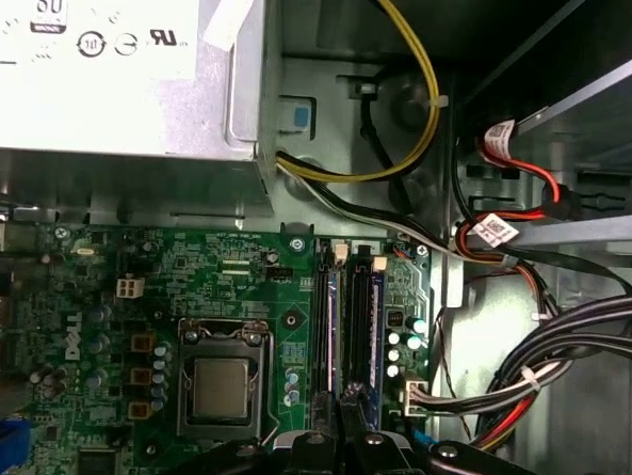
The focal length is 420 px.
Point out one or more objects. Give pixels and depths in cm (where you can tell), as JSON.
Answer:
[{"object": "yellow cable", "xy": [434, 113]}, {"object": "green board", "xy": [100, 293], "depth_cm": 23.5}, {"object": "socket", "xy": [222, 388], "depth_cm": 23.1}]

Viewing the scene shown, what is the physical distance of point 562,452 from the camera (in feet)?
0.876

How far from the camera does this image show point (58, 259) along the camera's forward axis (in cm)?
23.3

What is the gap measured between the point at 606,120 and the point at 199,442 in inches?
9.85

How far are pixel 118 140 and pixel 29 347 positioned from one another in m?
0.193

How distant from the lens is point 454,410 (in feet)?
0.668

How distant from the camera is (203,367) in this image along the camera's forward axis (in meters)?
0.231

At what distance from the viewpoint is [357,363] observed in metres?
0.234

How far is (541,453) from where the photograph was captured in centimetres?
26.6

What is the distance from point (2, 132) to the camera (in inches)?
3.89

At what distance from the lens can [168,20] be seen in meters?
0.102

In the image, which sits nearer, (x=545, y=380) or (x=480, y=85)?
(x=545, y=380)

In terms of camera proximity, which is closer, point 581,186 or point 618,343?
point 618,343

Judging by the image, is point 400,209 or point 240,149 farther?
point 400,209

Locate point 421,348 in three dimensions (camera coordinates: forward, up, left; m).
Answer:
(0.244, -0.064, -0.061)

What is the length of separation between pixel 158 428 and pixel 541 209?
0.743ft

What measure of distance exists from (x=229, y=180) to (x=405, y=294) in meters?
0.148

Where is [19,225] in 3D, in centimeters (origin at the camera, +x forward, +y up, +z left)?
(22.0, 0.6, 15.7)
